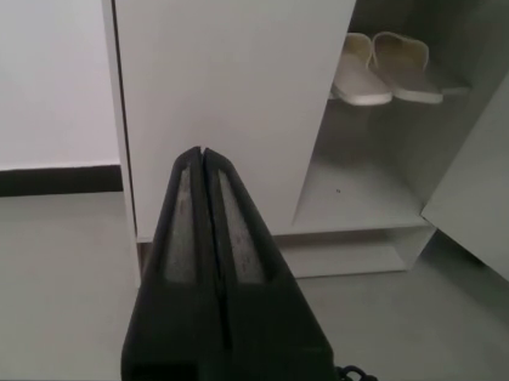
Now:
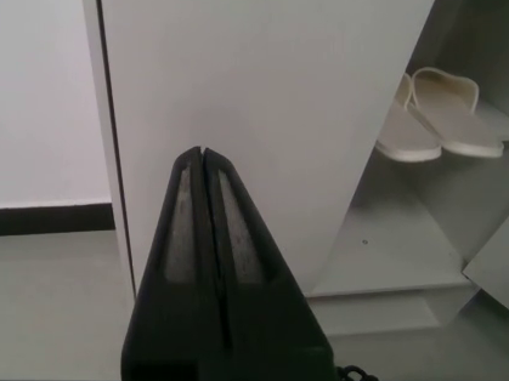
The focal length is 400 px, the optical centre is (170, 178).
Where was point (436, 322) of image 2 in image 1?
[402, 264]
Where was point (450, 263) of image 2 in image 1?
[409, 207]
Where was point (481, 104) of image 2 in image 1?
[432, 65]
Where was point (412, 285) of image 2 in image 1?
[376, 224]
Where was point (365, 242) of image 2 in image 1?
[338, 190]
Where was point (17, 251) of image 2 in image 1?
[30, 209]
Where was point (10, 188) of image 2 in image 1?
[25, 150]
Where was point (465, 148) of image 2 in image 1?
[411, 96]
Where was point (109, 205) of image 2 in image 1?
[114, 167]
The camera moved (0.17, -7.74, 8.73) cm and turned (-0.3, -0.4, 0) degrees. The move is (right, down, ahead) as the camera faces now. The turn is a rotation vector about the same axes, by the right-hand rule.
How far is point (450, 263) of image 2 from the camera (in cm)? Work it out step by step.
Same point in image 1: (409, 207)
Lens distortion: small
Corrected for the turn = (409, 207) rotated by (0.3, 0.4, 0) degrees = (413, 205)
Shift in y = 205 - 263 = -58 px
Pixels from centre = 205 - 178 = 27 px
Depth = (focal length × move down - pixels from centre × move ahead) / shift = (400 × (-7.74) - 27 × 8.73) / (-58) = (-3096 - 235.71) / (-58) = -3331.71 / (-58) = 57.4 cm
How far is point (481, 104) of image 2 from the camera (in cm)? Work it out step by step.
Same point in image 1: (432, 65)
Lens distortion: small
Corrected for the turn = (432, 65) rotated by (0.3, 0.4, 0) degrees = (436, 62)
Shift in x = 436 - 481 = -45 px
Pixels from centre = 436 - 170 = 266 px
Depth = (focal length × move right - pixels from centre × move ahead) / shift = (400 × 0.17 - 266 × 8.73) / (-45) = (68 - 2322.18) / (-45) = -2254.18 / (-45) = 50.1 cm
